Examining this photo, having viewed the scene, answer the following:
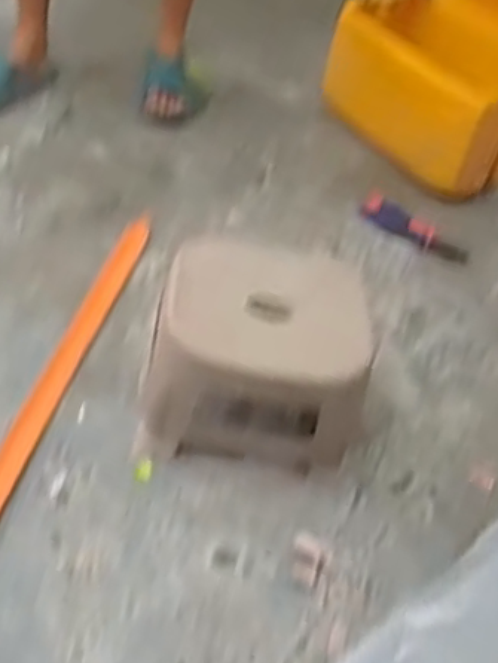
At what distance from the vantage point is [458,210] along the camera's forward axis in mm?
1555

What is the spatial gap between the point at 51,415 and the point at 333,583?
391 mm

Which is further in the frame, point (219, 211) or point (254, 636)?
point (219, 211)

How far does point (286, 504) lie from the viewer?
42.24 inches

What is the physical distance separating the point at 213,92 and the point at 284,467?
2.849 ft

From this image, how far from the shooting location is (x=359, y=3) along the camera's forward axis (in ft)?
5.078

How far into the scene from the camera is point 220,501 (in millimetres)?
1058

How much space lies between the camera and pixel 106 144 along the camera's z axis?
1522 mm

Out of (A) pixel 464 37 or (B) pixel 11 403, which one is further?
(A) pixel 464 37

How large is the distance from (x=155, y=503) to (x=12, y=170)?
68.6 centimetres

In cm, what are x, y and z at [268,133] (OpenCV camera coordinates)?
(3.8, -39.1, 161.4)

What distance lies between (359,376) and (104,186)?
65.1cm

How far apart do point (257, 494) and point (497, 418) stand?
376mm

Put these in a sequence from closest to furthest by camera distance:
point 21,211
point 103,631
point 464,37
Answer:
point 103,631 → point 21,211 → point 464,37

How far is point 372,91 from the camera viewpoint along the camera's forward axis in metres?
1.562

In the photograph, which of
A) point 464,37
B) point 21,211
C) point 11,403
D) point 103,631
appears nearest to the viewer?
point 103,631

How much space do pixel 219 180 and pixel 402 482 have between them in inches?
24.94

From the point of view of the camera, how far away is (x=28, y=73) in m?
1.514

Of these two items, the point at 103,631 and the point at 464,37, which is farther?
the point at 464,37

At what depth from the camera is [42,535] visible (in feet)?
3.206

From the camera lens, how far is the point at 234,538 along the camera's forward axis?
3.375 feet

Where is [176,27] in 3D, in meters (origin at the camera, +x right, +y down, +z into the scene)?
(-0.144, -0.605, 1.593)

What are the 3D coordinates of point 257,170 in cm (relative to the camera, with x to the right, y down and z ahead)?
(1.6, -30.0, 152.8)
